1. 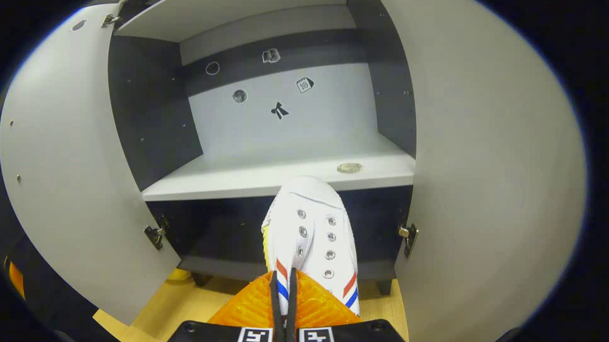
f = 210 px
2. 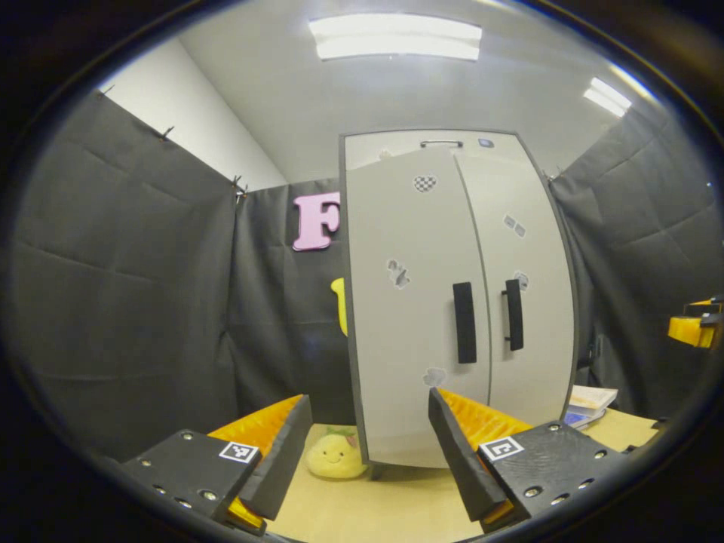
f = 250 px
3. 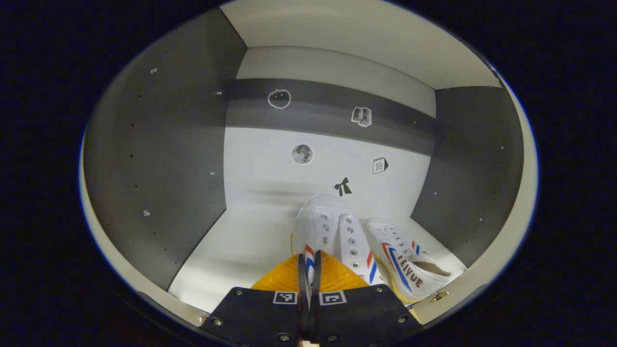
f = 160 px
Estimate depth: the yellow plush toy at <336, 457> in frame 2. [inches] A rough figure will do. 20 inches
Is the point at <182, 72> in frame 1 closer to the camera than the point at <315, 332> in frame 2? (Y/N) Y
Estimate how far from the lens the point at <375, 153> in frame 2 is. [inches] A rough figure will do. 24 inches
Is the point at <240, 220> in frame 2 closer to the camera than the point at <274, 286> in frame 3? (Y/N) N
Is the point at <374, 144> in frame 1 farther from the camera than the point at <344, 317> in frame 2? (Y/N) N
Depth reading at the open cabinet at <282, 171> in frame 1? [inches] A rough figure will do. 12 inches
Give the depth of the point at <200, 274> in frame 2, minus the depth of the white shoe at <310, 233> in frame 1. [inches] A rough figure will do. 31 inches
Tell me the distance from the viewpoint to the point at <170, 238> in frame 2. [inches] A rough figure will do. 30 inches
